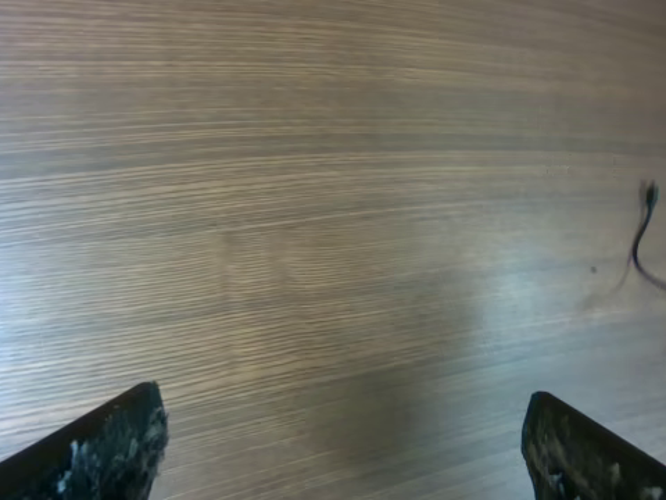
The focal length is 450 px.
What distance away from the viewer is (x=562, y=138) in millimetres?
386

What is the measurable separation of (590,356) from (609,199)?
0.142 metres

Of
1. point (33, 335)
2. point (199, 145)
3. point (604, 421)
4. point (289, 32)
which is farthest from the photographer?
point (604, 421)

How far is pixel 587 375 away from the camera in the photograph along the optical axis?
36.6 cm

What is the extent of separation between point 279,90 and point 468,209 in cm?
16.5

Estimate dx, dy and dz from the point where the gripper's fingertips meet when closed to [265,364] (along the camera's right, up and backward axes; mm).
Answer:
(-45, -38, -190)

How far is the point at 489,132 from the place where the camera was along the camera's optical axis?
361mm

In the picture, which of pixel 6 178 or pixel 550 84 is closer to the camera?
pixel 6 178

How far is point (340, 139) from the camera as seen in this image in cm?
31.8

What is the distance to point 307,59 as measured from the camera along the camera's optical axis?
317 mm

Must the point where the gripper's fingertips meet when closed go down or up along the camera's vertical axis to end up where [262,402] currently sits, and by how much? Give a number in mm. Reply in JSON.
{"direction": "down", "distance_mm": 61}

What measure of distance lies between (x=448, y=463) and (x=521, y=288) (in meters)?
0.144

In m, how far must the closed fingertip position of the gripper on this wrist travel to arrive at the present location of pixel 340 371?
0.210

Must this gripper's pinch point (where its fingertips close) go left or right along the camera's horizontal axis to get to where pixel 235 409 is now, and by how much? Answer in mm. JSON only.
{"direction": "left", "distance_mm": 62}

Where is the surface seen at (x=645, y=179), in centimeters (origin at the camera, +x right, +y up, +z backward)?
(29.8, 6.7, -41.4)

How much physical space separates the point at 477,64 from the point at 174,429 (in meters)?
0.348

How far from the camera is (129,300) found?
0.265 meters

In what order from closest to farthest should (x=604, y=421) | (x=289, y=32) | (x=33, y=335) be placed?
(x=33, y=335)
(x=289, y=32)
(x=604, y=421)

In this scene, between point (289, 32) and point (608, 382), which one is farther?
point (608, 382)

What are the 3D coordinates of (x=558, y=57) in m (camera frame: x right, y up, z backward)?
(0.203, 0.173, -0.395)

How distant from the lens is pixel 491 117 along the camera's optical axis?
0.363 m

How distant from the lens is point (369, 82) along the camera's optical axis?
0.331 meters

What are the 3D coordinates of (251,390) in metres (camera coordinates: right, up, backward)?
(-0.050, -0.087, -0.281)

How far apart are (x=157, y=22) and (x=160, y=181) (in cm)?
10.3

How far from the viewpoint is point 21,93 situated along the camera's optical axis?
0.852 feet

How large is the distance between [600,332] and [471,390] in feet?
0.456

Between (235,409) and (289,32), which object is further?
(289,32)
